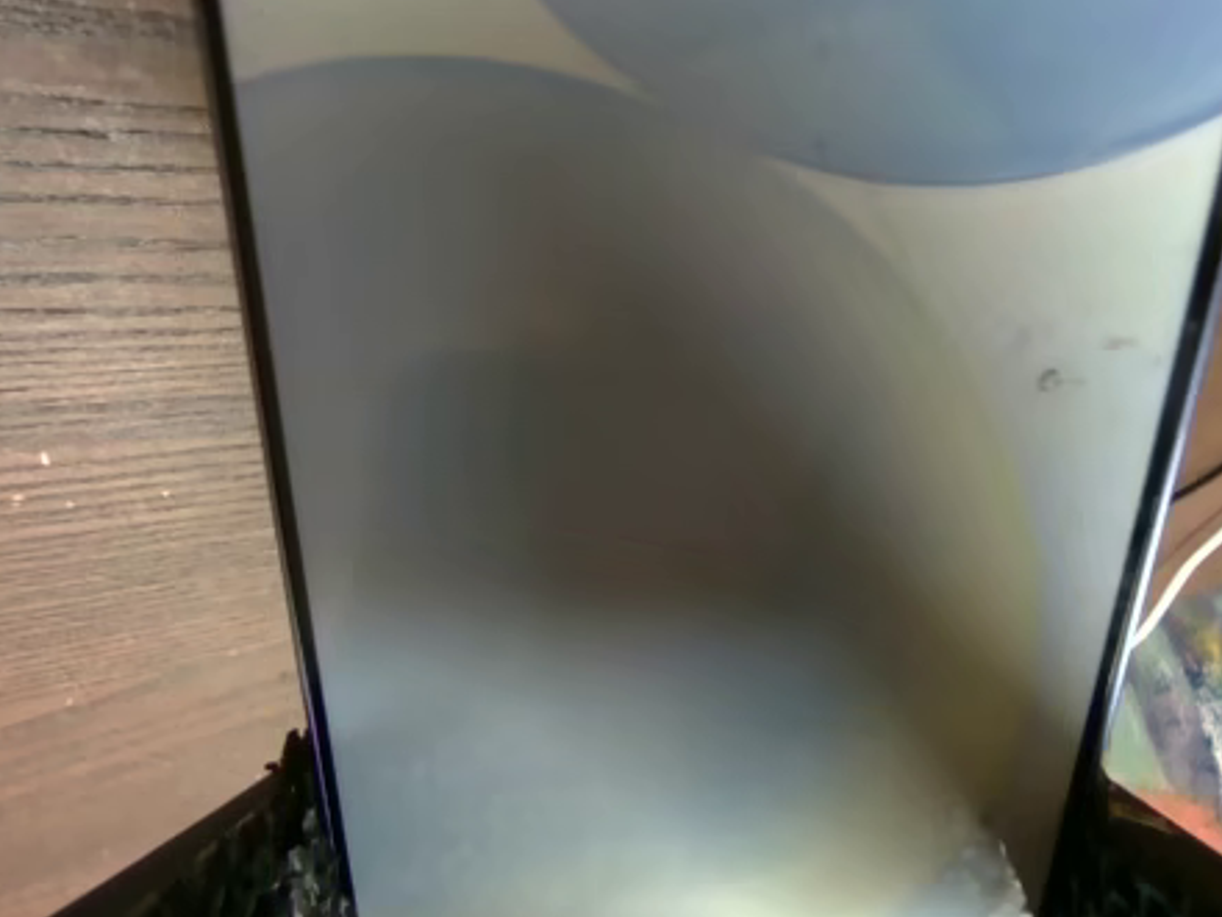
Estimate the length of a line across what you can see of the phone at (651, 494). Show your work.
True size ~ 7.3 cm
Endpoints: (276, 494), (1167, 494)
Apparent size = 1167 - 276 = 891 px
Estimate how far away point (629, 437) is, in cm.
7.1
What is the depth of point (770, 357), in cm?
6.9
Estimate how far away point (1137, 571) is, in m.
0.077
